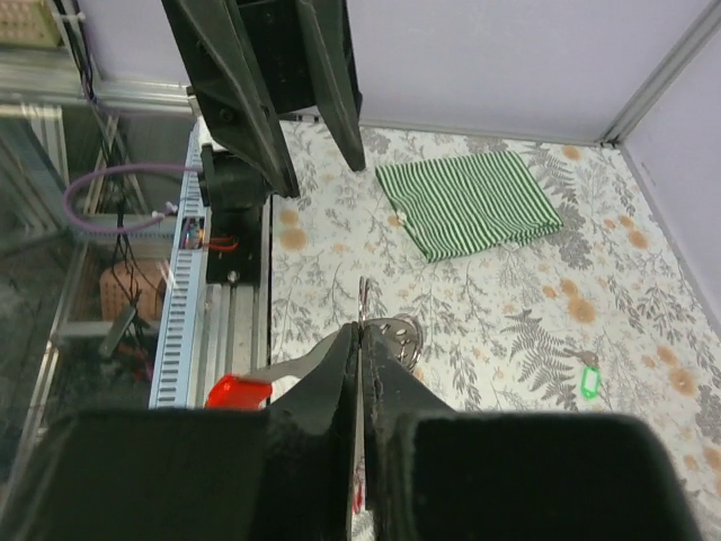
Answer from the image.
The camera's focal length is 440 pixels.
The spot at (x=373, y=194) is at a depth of 0.717 metres.
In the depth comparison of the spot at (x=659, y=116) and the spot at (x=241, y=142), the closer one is the spot at (x=241, y=142).
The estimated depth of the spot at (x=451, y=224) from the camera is 0.701 metres.
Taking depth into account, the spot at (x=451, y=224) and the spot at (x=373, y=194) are 0.134 metres apart.
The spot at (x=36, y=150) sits 0.659 metres from the camera.
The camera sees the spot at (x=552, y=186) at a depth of 0.809 metres.
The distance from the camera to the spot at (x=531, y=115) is 0.895 metres.
